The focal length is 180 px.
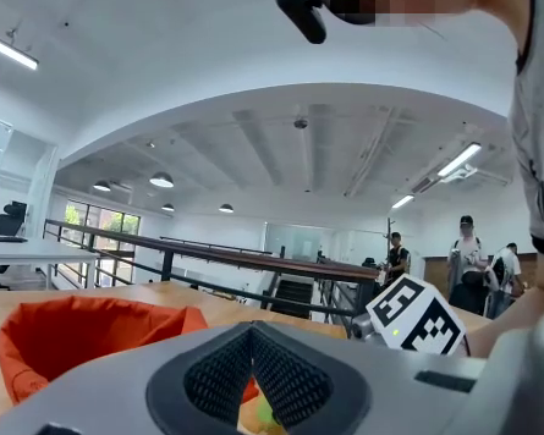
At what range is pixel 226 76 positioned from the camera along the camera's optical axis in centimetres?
130.6

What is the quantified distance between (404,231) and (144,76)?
694.4cm

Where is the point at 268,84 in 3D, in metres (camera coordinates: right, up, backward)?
(-0.006, 0.955, -1.185)

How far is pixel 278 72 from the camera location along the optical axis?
3.921 feet

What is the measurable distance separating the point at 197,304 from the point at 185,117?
1.618 meters

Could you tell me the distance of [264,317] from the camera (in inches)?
27.50

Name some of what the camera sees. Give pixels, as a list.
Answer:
- container [82, 330]

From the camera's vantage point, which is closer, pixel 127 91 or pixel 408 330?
pixel 408 330

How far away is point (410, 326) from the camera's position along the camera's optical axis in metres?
0.112

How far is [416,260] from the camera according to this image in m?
4.889

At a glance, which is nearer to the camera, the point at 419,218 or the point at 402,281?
the point at 402,281

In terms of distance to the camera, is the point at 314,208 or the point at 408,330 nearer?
the point at 408,330

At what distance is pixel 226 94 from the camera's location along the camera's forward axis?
1.253 meters

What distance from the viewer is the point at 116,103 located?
69.30 inches

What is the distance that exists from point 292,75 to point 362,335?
1.520 metres

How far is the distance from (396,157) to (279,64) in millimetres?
3732

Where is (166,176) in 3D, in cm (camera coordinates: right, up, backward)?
(-212.8, 87.8, -338.0)

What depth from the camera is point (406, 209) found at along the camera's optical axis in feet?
17.115
